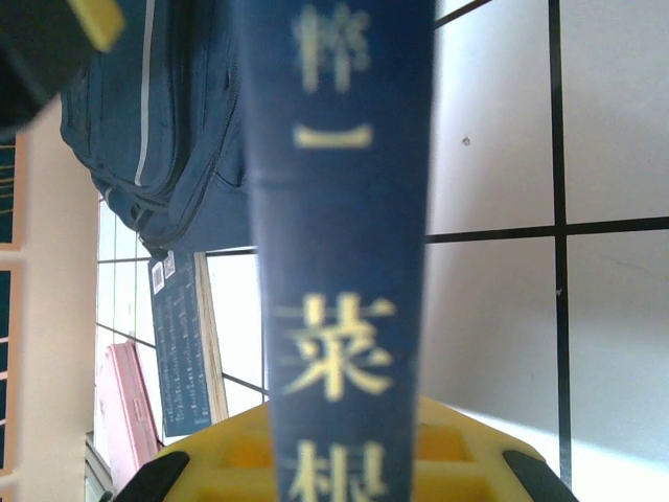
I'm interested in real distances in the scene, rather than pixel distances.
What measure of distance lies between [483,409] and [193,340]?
10.51 inches

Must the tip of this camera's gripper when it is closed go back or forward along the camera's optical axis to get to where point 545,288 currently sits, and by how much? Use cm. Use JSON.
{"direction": "forward", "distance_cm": 6.0}

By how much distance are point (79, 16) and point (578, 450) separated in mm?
259

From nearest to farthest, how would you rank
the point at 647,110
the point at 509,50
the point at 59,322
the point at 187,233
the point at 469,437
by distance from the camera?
the point at 469,437 → the point at 647,110 → the point at 509,50 → the point at 187,233 → the point at 59,322

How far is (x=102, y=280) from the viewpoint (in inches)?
25.55

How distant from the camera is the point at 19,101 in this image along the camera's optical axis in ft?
0.55

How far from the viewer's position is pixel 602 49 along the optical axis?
5.53 inches

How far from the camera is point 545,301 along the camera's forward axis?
0.15 metres

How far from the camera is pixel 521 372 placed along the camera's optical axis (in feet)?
0.52

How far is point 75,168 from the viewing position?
683 millimetres

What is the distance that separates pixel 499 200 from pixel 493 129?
3.0 centimetres

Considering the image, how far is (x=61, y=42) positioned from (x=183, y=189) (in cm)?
11.7

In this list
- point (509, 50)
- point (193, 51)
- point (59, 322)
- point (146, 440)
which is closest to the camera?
point (509, 50)

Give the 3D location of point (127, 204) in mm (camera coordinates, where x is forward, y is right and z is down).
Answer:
(389, -196, -48)

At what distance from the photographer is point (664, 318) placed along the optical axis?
0.13 m

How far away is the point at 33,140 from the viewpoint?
0.65 m

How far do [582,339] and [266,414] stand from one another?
4.76 inches

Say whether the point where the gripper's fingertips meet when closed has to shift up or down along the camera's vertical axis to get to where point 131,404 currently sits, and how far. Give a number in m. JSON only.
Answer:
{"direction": "down", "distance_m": 0.139}

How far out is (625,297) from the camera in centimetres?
13.4

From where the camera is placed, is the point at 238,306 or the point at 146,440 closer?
the point at 238,306

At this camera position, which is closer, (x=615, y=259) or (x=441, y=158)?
(x=615, y=259)

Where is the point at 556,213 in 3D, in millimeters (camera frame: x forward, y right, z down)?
(151, 82, -15)

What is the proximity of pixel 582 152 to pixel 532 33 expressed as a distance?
5.2 centimetres

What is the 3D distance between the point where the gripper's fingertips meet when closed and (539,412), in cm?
9.9

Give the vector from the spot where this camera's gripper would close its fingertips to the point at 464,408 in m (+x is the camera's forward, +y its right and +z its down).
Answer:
(0.084, 0.054, 0.031)

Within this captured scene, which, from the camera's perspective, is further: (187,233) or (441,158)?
(187,233)

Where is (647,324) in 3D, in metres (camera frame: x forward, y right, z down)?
(0.130, 0.099, 0.022)
